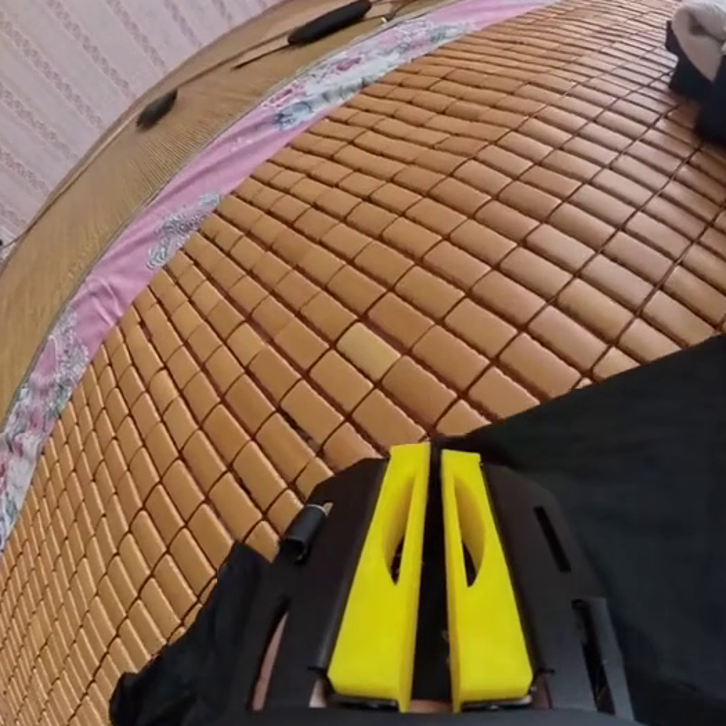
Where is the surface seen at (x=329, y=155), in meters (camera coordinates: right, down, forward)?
(-0.040, -0.210, 0.378)

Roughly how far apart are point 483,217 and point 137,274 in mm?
393

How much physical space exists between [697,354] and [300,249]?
0.959ft

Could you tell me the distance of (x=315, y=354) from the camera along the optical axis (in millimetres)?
264

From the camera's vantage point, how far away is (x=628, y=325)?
19.2 centimetres

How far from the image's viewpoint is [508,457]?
183mm

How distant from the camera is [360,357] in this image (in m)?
0.249

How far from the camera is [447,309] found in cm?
24.0

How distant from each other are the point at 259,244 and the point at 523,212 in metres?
0.225

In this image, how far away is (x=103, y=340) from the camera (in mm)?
414

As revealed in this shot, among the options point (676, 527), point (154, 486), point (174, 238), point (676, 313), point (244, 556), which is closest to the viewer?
point (676, 527)

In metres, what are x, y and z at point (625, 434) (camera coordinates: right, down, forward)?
(0.129, 0.031, 0.162)

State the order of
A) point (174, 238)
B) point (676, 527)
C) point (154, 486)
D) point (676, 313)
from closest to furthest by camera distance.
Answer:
point (676, 527)
point (676, 313)
point (154, 486)
point (174, 238)

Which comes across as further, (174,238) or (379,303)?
(174,238)

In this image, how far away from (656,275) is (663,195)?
8.2cm

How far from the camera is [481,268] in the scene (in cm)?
24.5

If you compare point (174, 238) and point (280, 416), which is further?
point (174, 238)

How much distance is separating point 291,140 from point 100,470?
39.7 centimetres

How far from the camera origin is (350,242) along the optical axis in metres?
0.301

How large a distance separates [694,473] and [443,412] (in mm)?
139

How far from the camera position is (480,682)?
48mm

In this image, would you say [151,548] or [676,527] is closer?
[676,527]

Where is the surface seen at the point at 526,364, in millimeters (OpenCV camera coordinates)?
(89, -1, 205)
